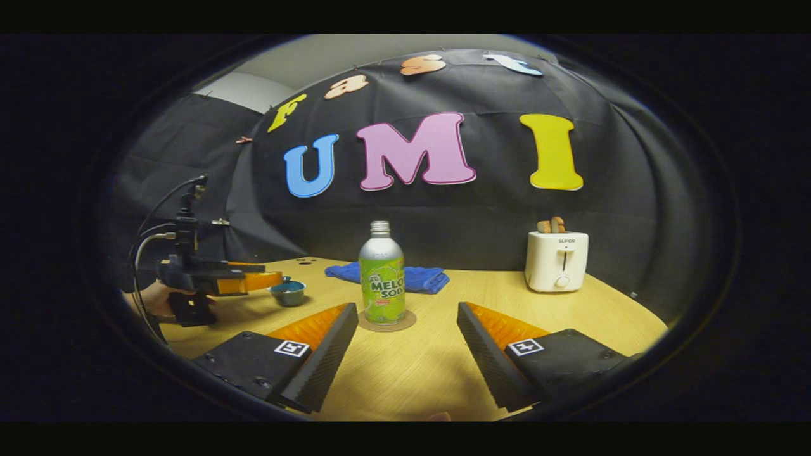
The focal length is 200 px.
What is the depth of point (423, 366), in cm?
17.6
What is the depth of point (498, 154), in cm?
48.3
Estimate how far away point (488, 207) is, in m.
0.528
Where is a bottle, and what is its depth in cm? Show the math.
Location: (381, 252)
Edge pixels: (360, 273), (403, 272)
Apparent size = √((403 - 360)² + (273 - 272)²) = 43 px
Real size ≈ 5.9 cm
Depth = focal length · real size / apparent size = 200 · 5.9 / 43 = 27.4 cm
